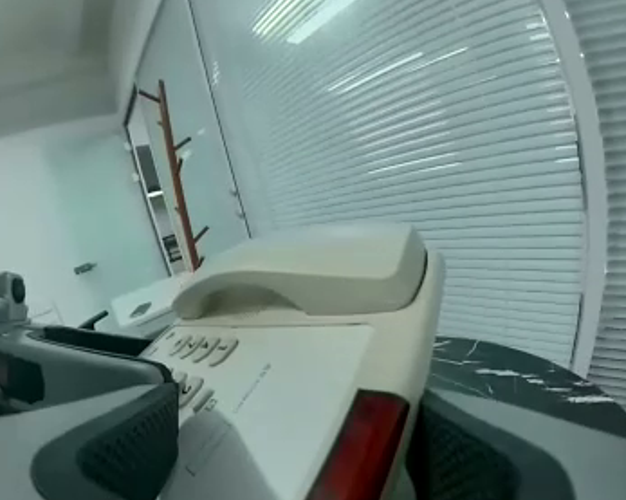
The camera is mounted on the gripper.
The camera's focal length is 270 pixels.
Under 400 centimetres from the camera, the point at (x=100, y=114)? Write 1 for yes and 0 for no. 1
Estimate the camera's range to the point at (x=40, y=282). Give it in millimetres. 1917 millimetres
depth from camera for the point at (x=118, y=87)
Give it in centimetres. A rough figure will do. 211 centimetres
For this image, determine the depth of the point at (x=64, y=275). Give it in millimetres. 2074 millimetres
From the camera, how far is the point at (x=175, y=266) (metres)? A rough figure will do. 2.85 metres
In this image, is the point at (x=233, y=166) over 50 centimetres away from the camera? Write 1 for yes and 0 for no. 1
